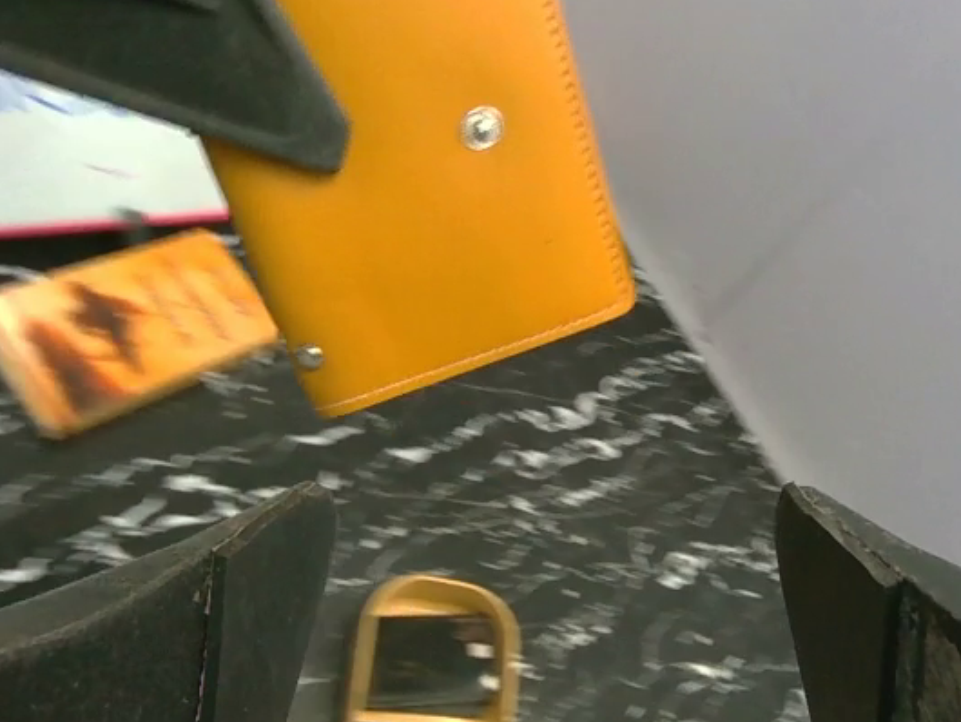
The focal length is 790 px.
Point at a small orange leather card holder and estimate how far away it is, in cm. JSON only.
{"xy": [439, 256], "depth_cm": 18.2}
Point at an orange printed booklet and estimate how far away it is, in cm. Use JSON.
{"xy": [102, 332], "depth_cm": 54.7}
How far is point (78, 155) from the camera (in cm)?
56.1
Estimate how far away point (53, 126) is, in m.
0.546
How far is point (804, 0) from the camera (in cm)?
69.8
